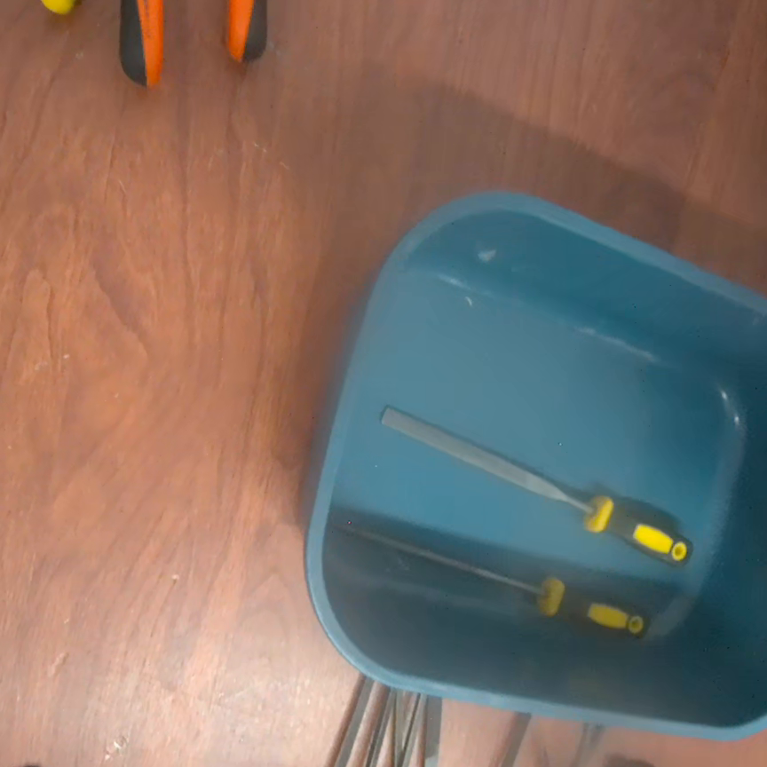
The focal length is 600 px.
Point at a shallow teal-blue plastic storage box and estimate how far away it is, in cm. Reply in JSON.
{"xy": [539, 333], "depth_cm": 28.1}
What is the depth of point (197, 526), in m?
0.257
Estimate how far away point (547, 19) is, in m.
0.267
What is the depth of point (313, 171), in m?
0.249
